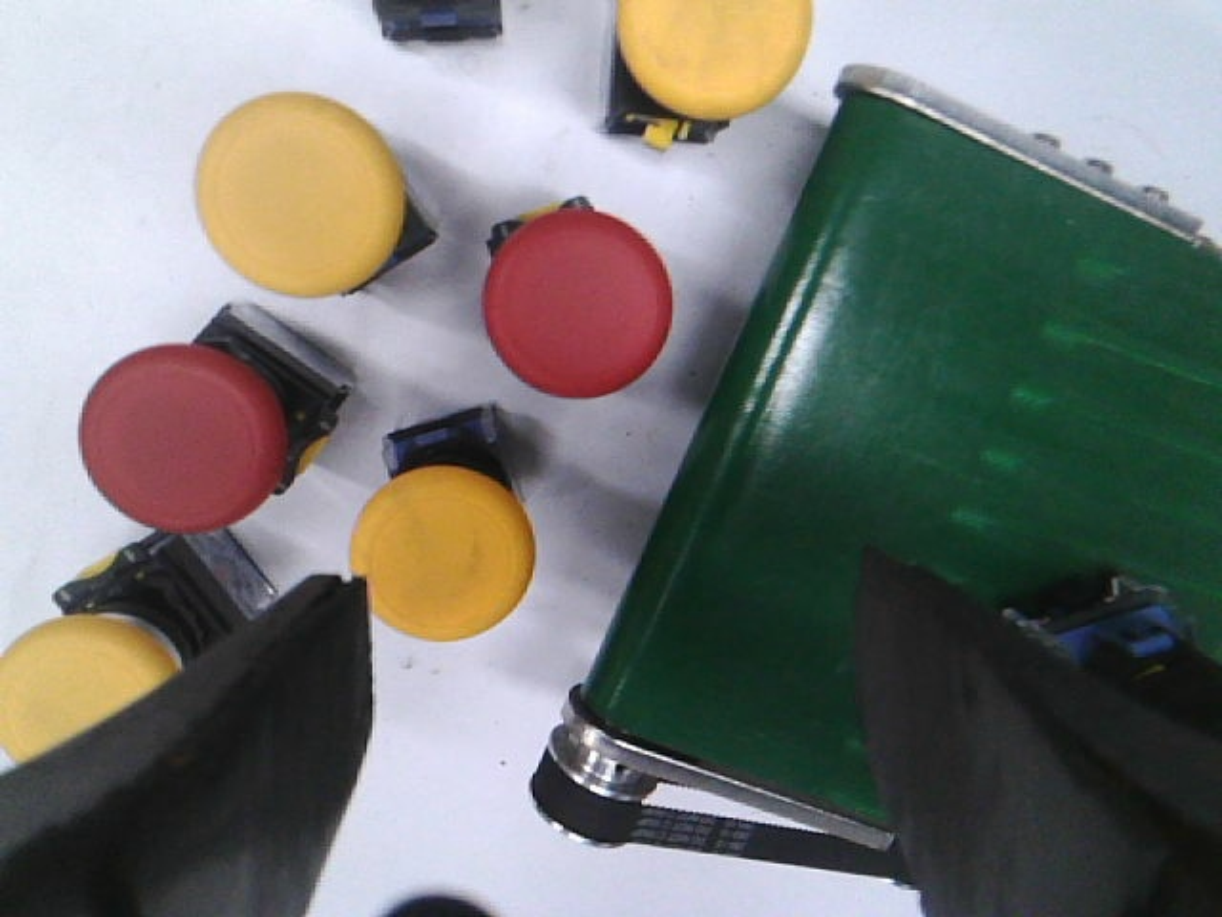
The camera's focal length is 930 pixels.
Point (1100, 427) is 70 mm above the table.
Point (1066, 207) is 70 mm above the table.
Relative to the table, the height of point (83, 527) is 0 mm.
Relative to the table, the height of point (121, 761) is 194 mm.
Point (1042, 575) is 70 mm above the table.
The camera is 262 mm above the table.
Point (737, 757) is 71 mm above the table.
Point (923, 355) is 70 mm above the table.
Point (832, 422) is 70 mm above the table.
